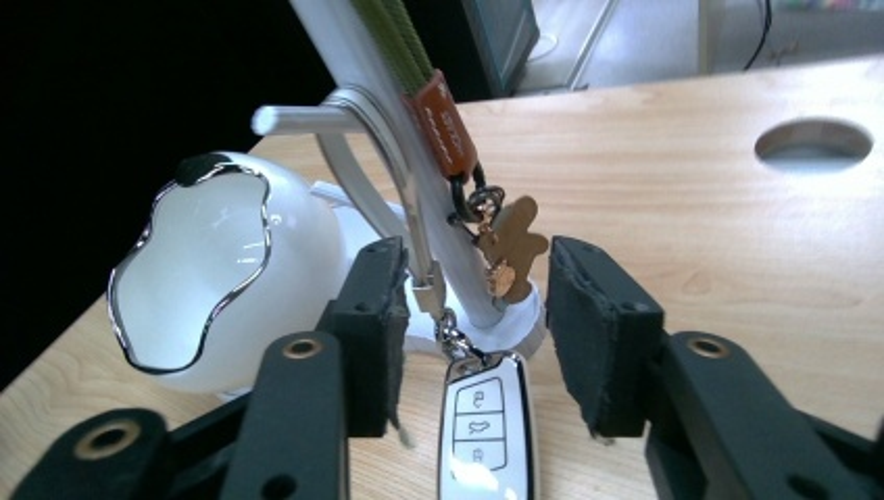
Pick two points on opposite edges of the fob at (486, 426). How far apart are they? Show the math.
Real size ≈ 3.7 cm
Edge pixels: (443, 426), (532, 426)
Size in the image = 532 − 443 = 89 px
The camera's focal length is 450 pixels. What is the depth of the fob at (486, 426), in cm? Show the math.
Depth = focal length × real size ÷ size in the image = 450 × 3.7 ÷ 89 = 18.7 cm
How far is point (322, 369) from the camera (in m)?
0.065
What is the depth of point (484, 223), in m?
0.186
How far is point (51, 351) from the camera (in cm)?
41.1
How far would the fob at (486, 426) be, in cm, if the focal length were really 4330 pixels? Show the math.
Depth = focal length × real size ÷ size in the image = 4330 × 3.7 ÷ 89 = 180.0 cm
